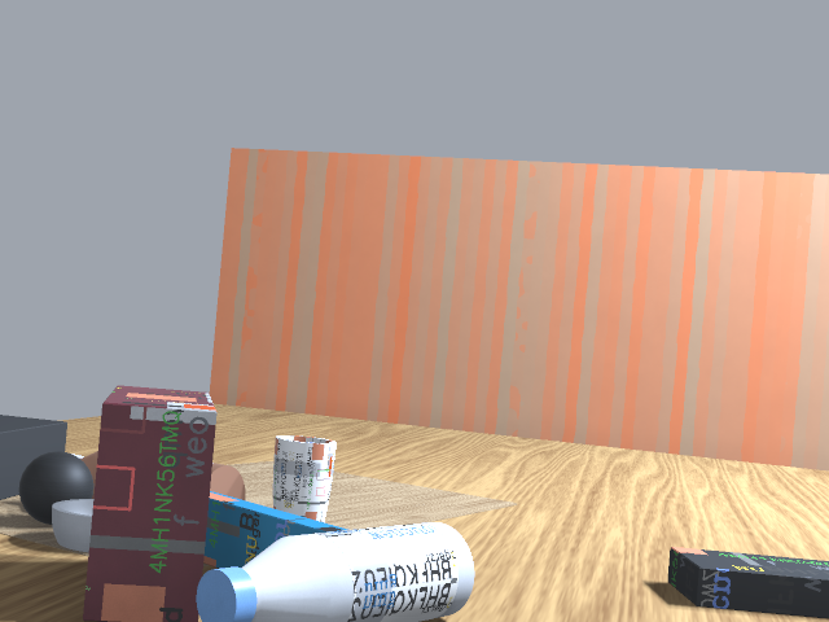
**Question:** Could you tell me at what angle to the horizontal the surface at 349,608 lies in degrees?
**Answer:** Roughly 79°

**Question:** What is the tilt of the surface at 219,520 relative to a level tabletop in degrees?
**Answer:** Roughly 90°

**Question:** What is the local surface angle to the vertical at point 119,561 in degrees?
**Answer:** Roughly 0°

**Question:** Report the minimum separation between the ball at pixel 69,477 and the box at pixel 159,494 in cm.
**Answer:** Roughly 10 centimeters

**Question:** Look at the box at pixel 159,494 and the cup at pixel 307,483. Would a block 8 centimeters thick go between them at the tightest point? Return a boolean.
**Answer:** True

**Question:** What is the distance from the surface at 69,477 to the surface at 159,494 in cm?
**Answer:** Roughly 25 centimeters

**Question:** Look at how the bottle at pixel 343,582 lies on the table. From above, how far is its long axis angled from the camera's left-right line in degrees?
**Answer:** Roughly 50°

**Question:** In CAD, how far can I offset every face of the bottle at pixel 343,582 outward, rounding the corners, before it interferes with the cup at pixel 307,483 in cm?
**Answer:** Roughly 18 centimeters

